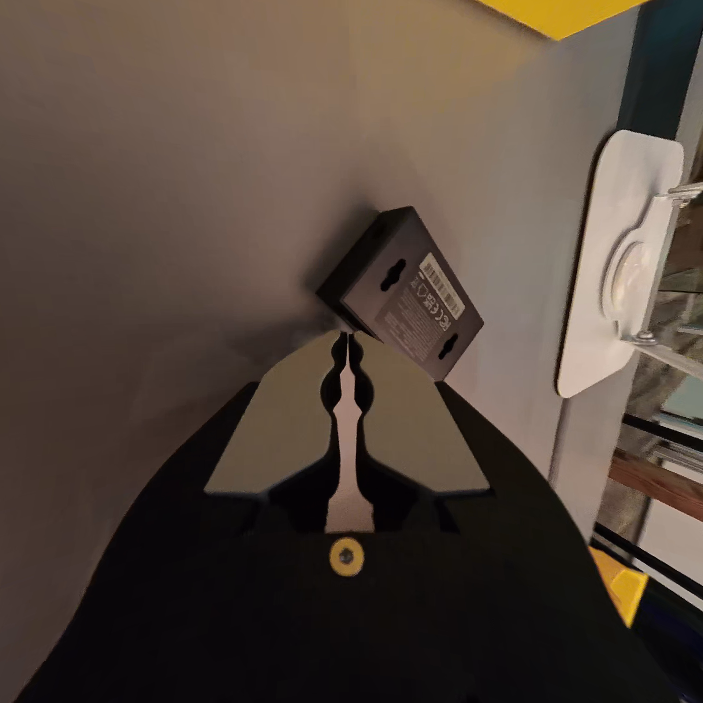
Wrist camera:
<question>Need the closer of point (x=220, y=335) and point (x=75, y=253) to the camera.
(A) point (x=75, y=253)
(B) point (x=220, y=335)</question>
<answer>(A) point (x=75, y=253)</answer>
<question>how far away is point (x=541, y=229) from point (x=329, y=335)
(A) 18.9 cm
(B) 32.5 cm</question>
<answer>(A) 18.9 cm</answer>
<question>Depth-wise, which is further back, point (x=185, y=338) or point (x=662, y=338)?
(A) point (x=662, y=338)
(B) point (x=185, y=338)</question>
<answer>(A) point (x=662, y=338)</answer>
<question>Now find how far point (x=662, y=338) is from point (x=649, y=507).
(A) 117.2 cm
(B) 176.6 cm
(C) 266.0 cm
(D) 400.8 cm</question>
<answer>(C) 266.0 cm</answer>
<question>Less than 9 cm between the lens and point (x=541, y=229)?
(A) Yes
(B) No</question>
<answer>(B) No</answer>
